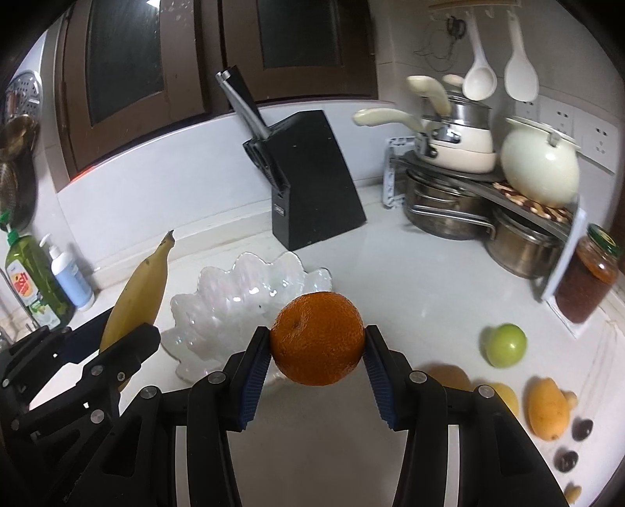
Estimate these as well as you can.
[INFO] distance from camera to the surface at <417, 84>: 20.7 cm.
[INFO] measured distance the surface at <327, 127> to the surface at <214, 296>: 29.5 cm.
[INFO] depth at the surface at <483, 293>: 30.0 cm.
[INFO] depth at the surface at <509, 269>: 32.4 cm.
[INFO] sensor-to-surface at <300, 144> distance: 32.0 cm.
